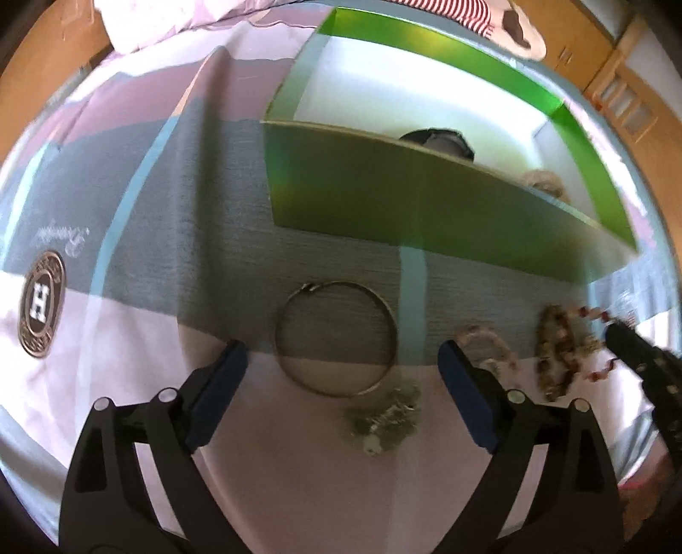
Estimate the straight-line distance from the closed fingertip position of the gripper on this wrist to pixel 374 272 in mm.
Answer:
39

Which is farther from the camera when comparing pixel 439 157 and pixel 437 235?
pixel 437 235

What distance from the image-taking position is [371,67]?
0.664 feet

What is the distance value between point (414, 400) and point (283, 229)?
11.3cm

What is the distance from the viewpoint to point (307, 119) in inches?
6.67

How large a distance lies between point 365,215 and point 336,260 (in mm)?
30

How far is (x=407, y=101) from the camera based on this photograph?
0.667 ft

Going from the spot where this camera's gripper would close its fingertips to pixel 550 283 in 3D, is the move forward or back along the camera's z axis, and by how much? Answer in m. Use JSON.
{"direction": "forward", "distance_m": 0.028}

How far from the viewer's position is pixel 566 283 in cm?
16.2

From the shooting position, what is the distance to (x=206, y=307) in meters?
0.108

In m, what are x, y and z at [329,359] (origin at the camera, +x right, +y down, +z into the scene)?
(-0.005, 0.042, 0.119)

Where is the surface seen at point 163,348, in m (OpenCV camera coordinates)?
(-0.090, 0.039, 0.106)

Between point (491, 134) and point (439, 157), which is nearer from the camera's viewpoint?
point (439, 157)

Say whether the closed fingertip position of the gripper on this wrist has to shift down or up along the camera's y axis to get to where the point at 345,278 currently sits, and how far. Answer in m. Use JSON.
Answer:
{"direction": "up", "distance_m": 0.031}

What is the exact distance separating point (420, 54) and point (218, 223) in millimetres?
238

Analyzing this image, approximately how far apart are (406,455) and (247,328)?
0.102 m

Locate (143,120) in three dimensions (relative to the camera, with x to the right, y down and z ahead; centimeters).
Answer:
(-17.9, -13.7, 15.7)

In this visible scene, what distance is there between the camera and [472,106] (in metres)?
0.220

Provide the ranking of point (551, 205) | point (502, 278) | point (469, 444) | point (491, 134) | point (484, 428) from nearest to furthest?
1. point (484, 428)
2. point (551, 205)
3. point (469, 444)
4. point (502, 278)
5. point (491, 134)

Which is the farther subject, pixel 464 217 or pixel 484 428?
pixel 464 217

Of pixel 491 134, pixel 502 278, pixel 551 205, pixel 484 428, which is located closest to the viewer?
pixel 484 428

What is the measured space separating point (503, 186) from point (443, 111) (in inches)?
7.03

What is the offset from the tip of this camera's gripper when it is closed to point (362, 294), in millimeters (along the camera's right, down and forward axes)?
(11, -23, 3)

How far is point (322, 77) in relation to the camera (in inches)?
7.69

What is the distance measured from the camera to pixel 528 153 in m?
0.217

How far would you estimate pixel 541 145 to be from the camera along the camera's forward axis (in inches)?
8.78
